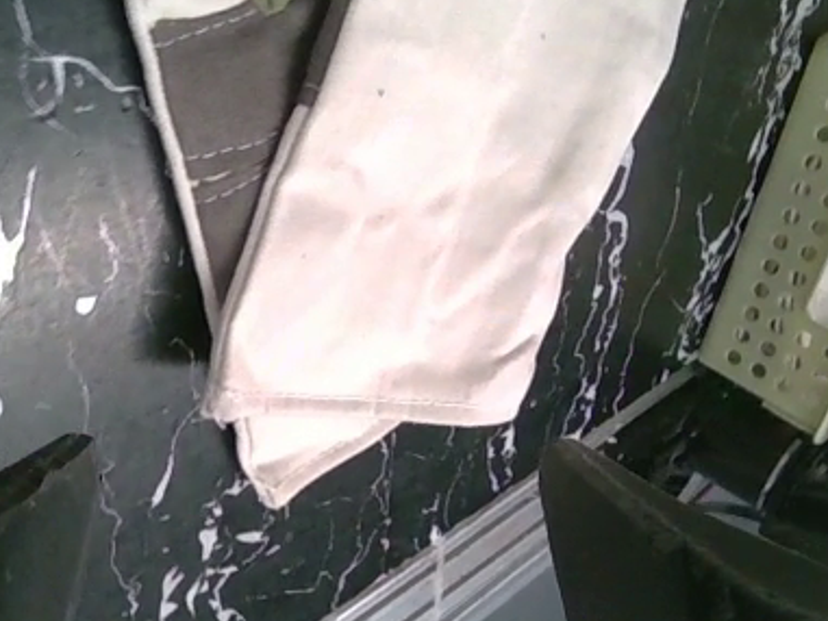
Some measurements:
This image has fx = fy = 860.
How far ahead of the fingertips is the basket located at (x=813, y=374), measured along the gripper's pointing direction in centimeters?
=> 20.2 centimetres
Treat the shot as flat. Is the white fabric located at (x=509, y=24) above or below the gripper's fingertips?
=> Above
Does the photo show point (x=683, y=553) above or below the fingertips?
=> Below
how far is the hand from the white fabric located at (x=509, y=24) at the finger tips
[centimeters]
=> 14.6 centimetres
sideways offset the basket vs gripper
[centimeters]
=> Right by 26.3 centimetres
